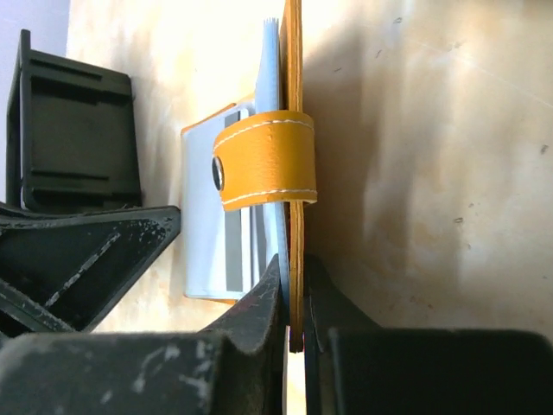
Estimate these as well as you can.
<question>Please identify which of the spot at pixel (140, 130) and the spot at pixel (280, 169) is nearest the camera. Tell me briefly.</question>
<answer>The spot at pixel (280, 169) is closer.</answer>
<question>Please identify which of the spot at pixel (469, 326) and the spot at pixel (100, 92) is nearest the camera. Tell me briefly.</question>
<answer>The spot at pixel (469, 326) is closer.</answer>
<question>Please identify which of the spot at pixel (329, 101) and the spot at pixel (537, 95) is nearest the camera. Tell me briefly.</question>
<answer>The spot at pixel (537, 95) is closer.</answer>
<question>Find the depth of the spot at pixel (238, 283). Tell me briefly.</question>
<answer>Around 17.4 cm.</answer>
<question>Compute the norm of the vector from the spot at pixel (100, 92) to the spot at pixel (238, 283). Tell me briefly.</question>
<answer>Straight line: 23.1 cm.</answer>
<question>Let me check the distance from the spot at pixel (329, 101) to the spot at pixel (469, 326). Tell me briefly.</question>
<answer>I get 9.6 cm.</answer>
